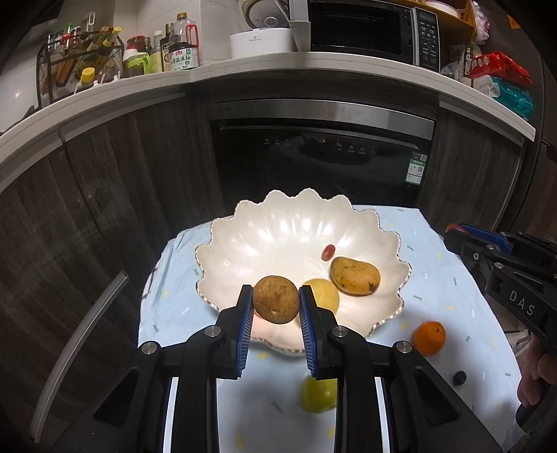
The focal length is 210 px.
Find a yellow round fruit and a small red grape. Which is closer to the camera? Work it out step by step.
Yellow round fruit: at (324, 292), depth ≈ 23.1 cm
Small red grape: at (328, 252), depth ≈ 32.8 cm
Comparison: 23.1 < 32.8
Closer to the camera: yellow round fruit
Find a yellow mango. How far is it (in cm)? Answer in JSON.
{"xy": [355, 276], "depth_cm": 26.6}
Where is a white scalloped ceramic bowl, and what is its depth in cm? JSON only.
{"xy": [244, 236], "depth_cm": 34.0}
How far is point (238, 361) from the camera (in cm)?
6.7
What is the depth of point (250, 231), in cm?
34.8
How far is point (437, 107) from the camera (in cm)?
31.1
